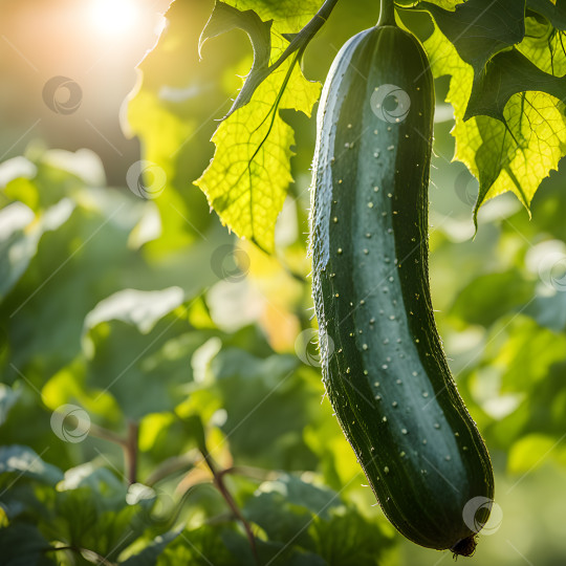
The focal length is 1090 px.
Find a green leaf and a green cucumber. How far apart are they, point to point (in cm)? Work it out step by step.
Green leaf: at (258, 156), depth ≈ 48.3 cm
Green cucumber: at (390, 295), depth ≈ 41.2 cm
Difference in the image plane ≈ 8.3 cm
Depth difference = 48.3 − 41.2 = 7.1 cm
Total distance = √(difference in the image plane² + depth difference²) = √(8.3² + 7.1²) = 10.9 cm
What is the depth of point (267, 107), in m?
0.477
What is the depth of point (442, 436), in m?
0.400
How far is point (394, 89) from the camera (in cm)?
42.5
